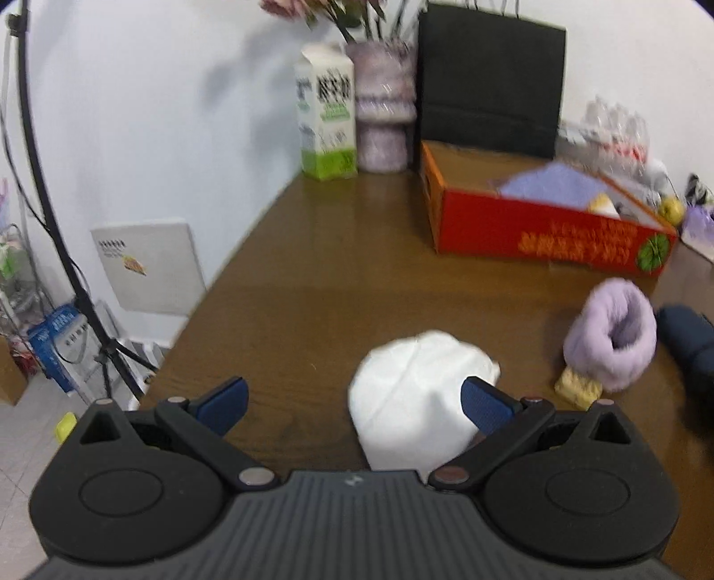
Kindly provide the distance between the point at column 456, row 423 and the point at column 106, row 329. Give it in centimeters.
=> 138.0 centimeters
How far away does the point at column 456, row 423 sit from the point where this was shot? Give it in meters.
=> 0.161 meters
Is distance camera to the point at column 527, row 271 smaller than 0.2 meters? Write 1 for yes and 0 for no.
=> 0
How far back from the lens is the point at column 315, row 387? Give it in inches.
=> 8.1 inches
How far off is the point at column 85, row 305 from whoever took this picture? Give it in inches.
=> 19.6 inches
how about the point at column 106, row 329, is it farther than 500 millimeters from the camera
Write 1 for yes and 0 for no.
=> 1
